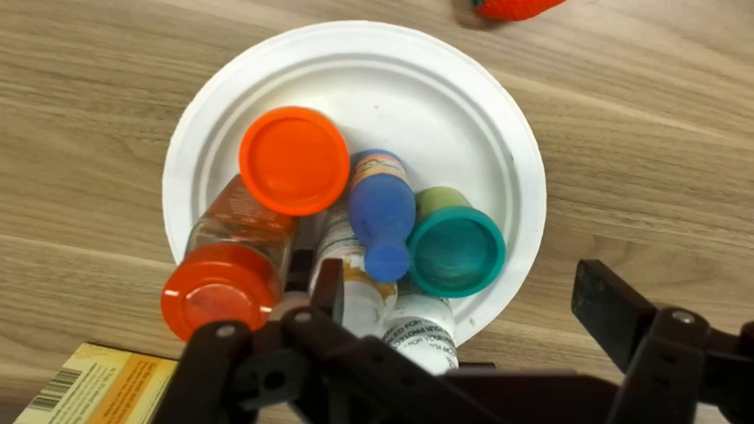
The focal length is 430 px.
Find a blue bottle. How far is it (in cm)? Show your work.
Position in the image: (380, 198)
Edges: (349, 215), (415, 215)
Span in pixels = 415 - 349 = 66 px
True span ≈ 3.1 cm
Depth = focal length * true span / span in pixels = 430 * 3.1 / 66 = 20.2 cm
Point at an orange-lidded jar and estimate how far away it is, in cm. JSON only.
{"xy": [224, 286], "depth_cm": 16.2}
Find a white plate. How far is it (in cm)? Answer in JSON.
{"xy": [412, 100], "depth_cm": 24.2}
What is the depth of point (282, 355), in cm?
11.0
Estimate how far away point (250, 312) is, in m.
0.167
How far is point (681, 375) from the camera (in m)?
0.086
